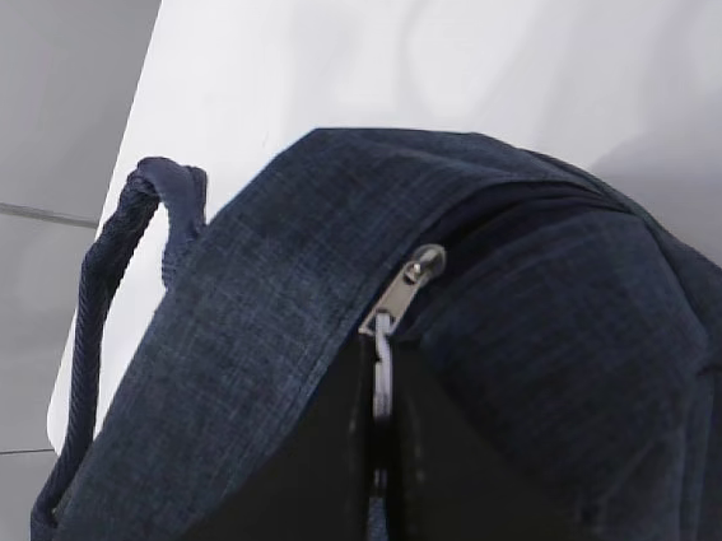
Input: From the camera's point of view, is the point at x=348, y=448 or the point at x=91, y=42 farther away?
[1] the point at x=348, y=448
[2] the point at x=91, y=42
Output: [2] the point at x=91, y=42
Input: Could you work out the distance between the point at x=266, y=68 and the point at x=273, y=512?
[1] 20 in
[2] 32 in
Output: [1] 20 in
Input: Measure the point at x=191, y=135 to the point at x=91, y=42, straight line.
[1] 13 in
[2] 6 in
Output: [1] 13 in
